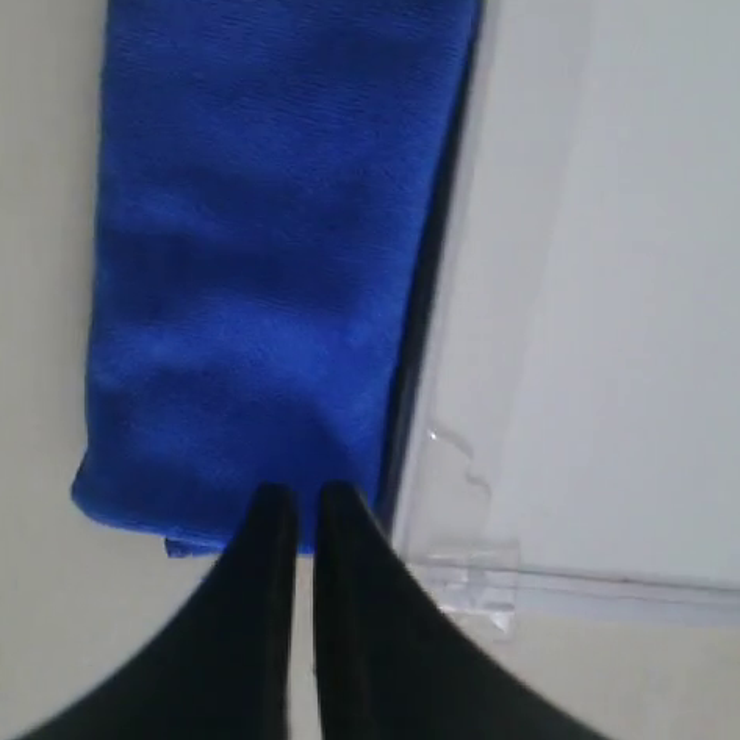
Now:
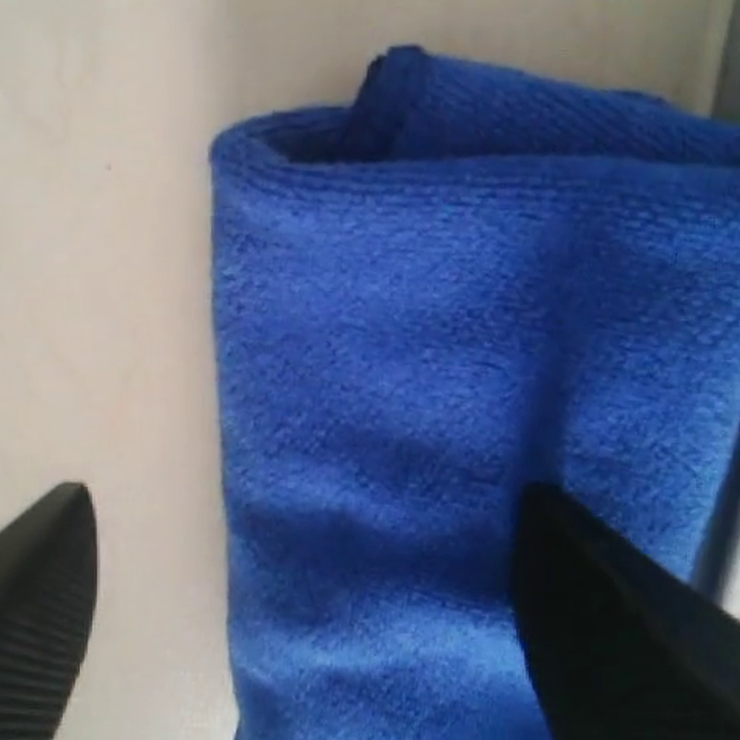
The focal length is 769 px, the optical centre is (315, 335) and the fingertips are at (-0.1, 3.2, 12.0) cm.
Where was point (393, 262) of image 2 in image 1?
[225, 27]
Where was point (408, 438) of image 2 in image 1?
[230, 170]
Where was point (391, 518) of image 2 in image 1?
[216, 235]
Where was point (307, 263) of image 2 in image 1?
[169, 25]
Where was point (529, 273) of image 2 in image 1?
[311, 46]
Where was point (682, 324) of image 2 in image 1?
[397, 83]
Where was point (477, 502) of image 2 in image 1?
[275, 222]
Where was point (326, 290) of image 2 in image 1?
[180, 48]
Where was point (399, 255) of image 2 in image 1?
[229, 22]
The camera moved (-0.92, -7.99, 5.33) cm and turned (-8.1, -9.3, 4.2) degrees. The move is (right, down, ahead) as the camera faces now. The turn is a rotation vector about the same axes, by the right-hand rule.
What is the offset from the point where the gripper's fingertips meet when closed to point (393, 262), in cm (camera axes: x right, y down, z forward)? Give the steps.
Same point in image 1: (225, 27)
Lens distortion: small
Without the rotation = (225, 27) rotated by (8.1, 9.3, -4.2) degrees = (321, -101)
Parallax in y = -101 - 262 = -363 px
Pixels from centre = -101 - 335 = -436 px
Depth = (focal length × move down - pixels from centre × move ahead) / parallax = (769 × (-7.99) - (-436) × 5.33) / (-363) = (-6144.31 - (-2323.88)) / (-363) = -3820.43 / (-363) = 10.5 cm
Right of the camera = (x - centre x) × depth / focal length = (393 - 315) × 10.5 / 769 = 1.1 cm
Down from the camera = (y - centre y) × depth / focal length = (262 - 335) × 10.5 / 769 = -1.0 cm
From the fingertips = (right, down, depth) - fingertips = (1.1, -1.0, 10.5) - (-0.1, 3.2, 12.0) = (1.2, -4.2, -1.5) cm
If I closed now, would that point be between the fingertips? no
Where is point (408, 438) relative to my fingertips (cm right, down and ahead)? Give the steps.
Same point in image 1: (230, 170)
Lens distortion: small
Without the rotation = (230, 170) rotated by (8.1, 9.3, -4.2) degrees = (338, 56)
Parallax in y = 56 - 438 = -382 px
Pixels from centre = 56 - 335 = -279 px
Depth = (focal length × move down - pixels from centre × move ahead) / parallax = (769 × (-7.99) - (-279) × 5.33) / (-382) = (-6144.31 - (-1487.07)) / (-382) = -4657.24 / (-382) = 12.2 cm
Right of the camera = (x - centre x) × depth / focal length = (408 - 315) × 12.2 / 769 = 1.5 cm
Down from the camera = (y - centre y) × depth / focal length = (438 - 335) × 12.2 / 769 = 1.6 cm
From the fingertips = (right, down, depth) - fingertips = (1.5, 1.6, 12.2) - (-0.1, 3.2, 12.0) = (1.6, -1.6, 0.2) cm
If I closed now, would that point be between the fingertips? maybe
